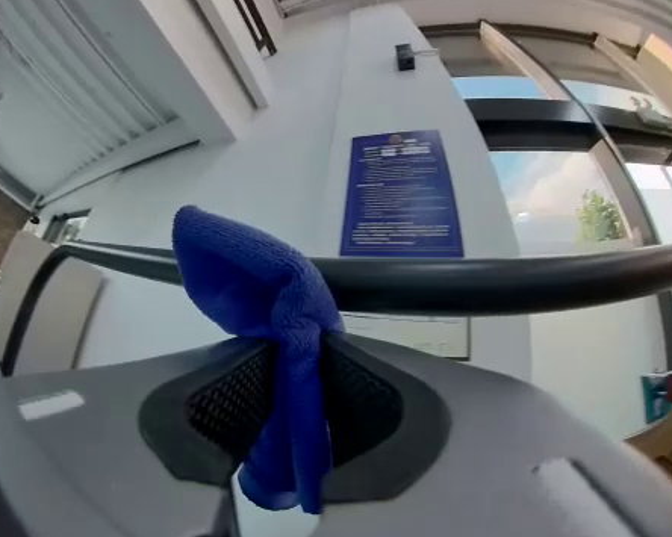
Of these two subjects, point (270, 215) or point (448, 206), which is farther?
point (270, 215)

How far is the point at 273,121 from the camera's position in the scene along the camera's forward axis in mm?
909

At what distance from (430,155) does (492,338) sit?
0.505 m

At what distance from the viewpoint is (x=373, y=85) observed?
31.93 inches

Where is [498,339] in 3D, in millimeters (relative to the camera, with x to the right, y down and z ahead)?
(325, 152, 422)

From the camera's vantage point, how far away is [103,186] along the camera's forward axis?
1305mm

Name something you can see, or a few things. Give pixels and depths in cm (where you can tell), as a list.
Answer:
- white wall [276, 155]: 80.4 cm
- blue poster [398, 195]: 58.4 cm
- black pole [509, 282]
- blue cloth [253, 282]: 9.7 cm

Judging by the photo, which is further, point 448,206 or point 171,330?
point 171,330

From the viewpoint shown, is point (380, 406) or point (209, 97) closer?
point (380, 406)

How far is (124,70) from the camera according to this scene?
66.4 centimetres

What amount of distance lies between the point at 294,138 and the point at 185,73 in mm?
547

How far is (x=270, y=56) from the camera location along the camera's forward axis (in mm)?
1333

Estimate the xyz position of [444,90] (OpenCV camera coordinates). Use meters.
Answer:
(0.456, -0.675, 0.702)

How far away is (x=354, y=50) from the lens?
1.006m

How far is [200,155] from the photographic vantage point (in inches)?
38.16

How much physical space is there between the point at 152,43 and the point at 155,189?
761 millimetres

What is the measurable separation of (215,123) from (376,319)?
3.479ft

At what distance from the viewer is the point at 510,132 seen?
92.4 centimetres
